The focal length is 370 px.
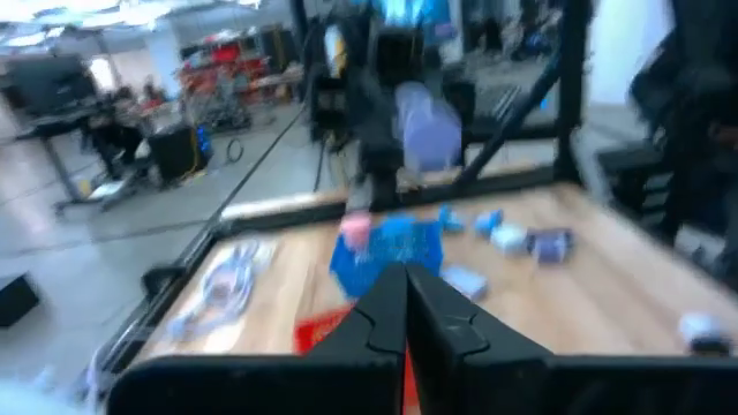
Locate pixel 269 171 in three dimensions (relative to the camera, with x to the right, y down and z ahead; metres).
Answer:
(-1.069, -0.413, 3.874)

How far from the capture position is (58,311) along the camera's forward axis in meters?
2.179

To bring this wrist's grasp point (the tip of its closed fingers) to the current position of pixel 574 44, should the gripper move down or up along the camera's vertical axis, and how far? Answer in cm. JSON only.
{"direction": "up", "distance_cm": 30.6}

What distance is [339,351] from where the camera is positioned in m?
0.059

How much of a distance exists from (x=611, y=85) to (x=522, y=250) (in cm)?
394.8

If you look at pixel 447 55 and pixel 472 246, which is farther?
pixel 447 55

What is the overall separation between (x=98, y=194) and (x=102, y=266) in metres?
1.451

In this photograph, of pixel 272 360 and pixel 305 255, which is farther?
pixel 305 255

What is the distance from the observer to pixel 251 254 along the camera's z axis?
2.187 feet

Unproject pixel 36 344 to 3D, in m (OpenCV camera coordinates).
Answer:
(-1.760, 0.698, 1.937)

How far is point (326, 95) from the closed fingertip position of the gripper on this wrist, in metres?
0.330

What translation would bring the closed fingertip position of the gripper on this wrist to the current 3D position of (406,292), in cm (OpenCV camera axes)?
(-0.2, -0.1, -2.5)

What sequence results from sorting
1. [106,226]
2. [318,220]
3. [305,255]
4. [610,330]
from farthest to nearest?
[106,226] → [318,220] → [305,255] → [610,330]

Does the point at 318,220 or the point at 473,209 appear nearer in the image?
the point at 473,209

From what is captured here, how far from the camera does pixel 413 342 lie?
0.294ft

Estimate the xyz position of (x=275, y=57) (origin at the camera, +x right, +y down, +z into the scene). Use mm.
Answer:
(-1232, -1949, 4708)

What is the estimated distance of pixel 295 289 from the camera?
568 mm

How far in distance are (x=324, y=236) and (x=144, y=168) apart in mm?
4087

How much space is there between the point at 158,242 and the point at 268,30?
305.9 centimetres

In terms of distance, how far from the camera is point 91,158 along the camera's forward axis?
3.915 m

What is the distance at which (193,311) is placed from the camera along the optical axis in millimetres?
547

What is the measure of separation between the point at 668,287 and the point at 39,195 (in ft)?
18.864

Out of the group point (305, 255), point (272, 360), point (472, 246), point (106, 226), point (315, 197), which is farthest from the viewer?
point (106, 226)

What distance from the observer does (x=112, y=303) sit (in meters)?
2.170

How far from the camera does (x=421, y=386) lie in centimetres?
8.5

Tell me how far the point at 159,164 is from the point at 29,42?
1.967 m

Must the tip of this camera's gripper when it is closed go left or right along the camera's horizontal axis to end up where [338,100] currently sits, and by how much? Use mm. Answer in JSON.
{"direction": "left", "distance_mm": 47}
